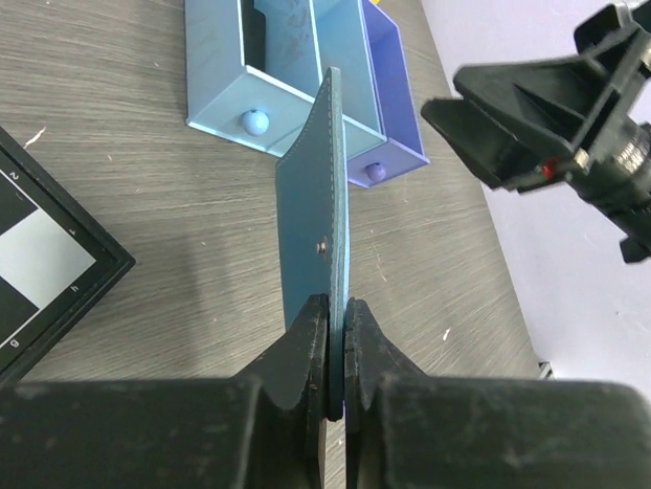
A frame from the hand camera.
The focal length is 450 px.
**Question:** If you want to line up with the chessboard at (10, 261), is it a left or a right move?
**Answer:** left

**Question:** Does the TCP fall short of the chessboard at (10, 261) after 2.1 centimeters along its heading? Return a boolean.
**Answer:** true

